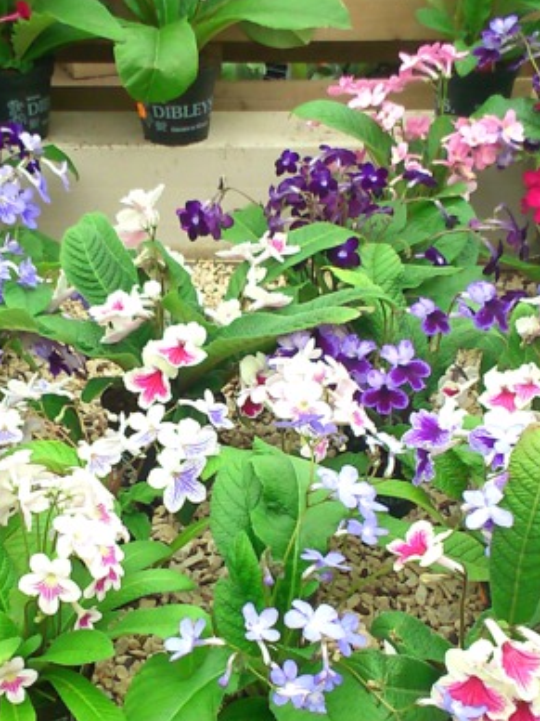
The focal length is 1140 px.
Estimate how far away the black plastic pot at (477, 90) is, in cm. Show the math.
Opposite edges: (445, 96), (516, 76)
Real size: about 22.2 cm
Size in the image = sqrt((516 - 445)^2 + (96 - 76)^2) = 74 px
Depth = focal length * real size / size in the image = 1140 * 22.2 / 74 = 342.0 cm
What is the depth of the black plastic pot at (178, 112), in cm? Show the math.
Opposite edges: (202, 62), (202, 141)
Real size: about 23.6 cm
Size in the image = 141 - 62 = 79 px
Depth = focal length * real size / size in the image = 1140 * 23.6 / 79 = 340.6 cm
